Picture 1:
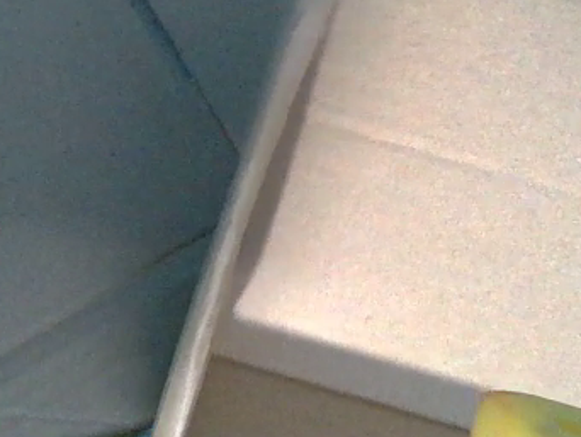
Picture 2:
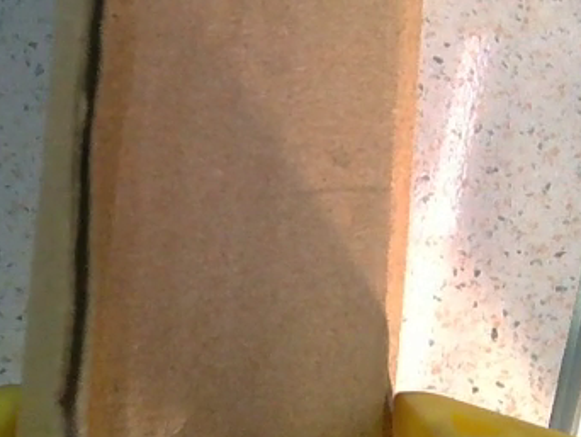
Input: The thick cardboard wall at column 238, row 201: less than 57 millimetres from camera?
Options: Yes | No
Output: No
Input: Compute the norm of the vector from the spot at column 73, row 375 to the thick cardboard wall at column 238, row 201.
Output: 27 millimetres
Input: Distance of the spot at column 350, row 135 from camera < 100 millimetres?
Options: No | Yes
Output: Yes
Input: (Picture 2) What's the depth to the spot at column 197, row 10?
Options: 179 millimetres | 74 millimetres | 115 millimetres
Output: 74 millimetres
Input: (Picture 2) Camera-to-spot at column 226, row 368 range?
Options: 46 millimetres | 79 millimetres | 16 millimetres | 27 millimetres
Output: 79 millimetres
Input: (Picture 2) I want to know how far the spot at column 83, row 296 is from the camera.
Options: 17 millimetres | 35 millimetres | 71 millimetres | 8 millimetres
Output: 71 millimetres
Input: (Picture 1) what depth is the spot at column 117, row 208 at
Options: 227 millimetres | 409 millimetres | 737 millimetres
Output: 227 millimetres
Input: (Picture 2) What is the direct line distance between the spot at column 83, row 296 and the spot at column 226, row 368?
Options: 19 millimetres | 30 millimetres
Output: 19 millimetres
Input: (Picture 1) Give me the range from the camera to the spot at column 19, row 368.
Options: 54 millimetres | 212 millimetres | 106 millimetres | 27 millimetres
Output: 212 millimetres
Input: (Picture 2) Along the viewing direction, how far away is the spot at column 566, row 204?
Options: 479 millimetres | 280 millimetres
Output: 280 millimetres
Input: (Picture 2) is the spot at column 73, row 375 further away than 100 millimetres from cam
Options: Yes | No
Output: No
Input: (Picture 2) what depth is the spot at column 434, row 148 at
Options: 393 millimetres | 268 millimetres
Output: 268 millimetres
